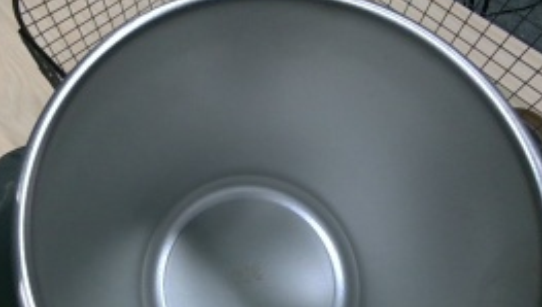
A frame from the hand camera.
Input: Distance of the cup seen at column 289, row 200 from the lens? Roughly is fine. Reply in plain English.
Output: Measured from the camera, the cup seen at column 289, row 200 is 11 cm away.
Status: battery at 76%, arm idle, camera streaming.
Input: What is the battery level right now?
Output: 76%
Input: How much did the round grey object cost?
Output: I can't tell from a photo.
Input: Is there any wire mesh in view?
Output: Yes, there is.
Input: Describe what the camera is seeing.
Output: A round grey object with a shiny rim fills most of the view, with a smaller raised ring toward the bottom of the picture. Behind it are a dark wire grid and parts of a pale, wood-like surface.
Input: I'm wondering how far the cup seen at column 289, row 200 is from the point at column 433, row 17. Roughly is fine. Reply in plain English.
Output: The actual distance between the point at column 433, row 17 and the cup seen at column 289, row 200 is close to 37 cm.
Input: Camera-to-point at column 279, row 258 range? Roughly is fine. Reply in plain English.
Output: The camera is separated from the point at column 279, row 258 by 11 cm.
Input: depth of the point at column 262, row 266
Roughly is fine. Reply in plain English.
Output: The point at column 262, row 266 is at a depth of 10 cm.
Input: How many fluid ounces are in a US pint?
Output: There are 16 US fluid ounces in a US pint.
